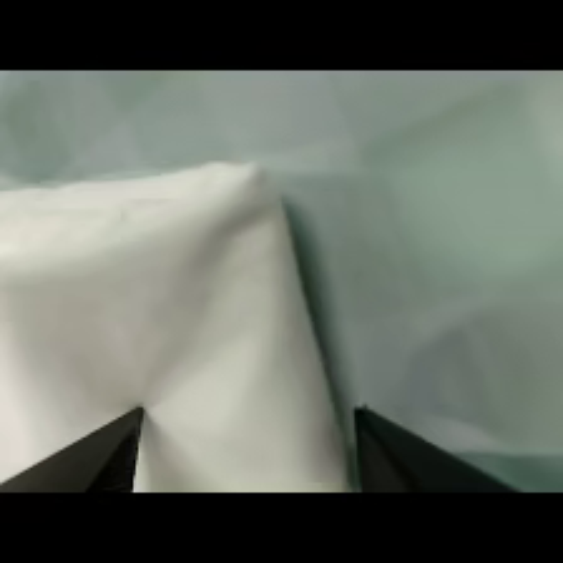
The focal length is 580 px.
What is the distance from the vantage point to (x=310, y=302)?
16.6 centimetres

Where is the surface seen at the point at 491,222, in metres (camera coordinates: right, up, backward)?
(0.051, 0.019, -0.120)

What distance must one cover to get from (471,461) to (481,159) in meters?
0.078

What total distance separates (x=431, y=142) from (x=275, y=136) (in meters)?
0.043

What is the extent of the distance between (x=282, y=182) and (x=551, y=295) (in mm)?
72

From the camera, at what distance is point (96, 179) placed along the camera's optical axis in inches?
8.40

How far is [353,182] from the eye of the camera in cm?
14.0

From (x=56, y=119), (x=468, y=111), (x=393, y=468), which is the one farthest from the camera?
(x=56, y=119)

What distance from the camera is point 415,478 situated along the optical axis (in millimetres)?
145

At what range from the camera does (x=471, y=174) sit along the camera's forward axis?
0.119 m

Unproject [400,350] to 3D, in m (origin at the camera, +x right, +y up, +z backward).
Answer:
(0.041, -0.010, -0.151)

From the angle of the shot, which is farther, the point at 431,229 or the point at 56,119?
the point at 56,119

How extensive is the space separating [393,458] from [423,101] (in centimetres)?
9.1

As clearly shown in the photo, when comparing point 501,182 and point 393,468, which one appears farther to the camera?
point 393,468

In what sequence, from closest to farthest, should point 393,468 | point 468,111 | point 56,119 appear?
point 468,111, point 393,468, point 56,119

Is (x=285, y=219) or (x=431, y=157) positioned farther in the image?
(x=285, y=219)

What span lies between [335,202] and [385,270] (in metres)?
0.021

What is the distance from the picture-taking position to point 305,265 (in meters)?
0.161

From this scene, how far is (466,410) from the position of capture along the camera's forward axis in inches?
5.68

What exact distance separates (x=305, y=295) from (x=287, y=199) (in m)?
0.028

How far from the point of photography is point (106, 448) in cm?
15.7

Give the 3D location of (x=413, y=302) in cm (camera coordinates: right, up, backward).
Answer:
(4.1, 0.2, -14.0)

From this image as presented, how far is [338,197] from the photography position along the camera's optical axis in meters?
0.145
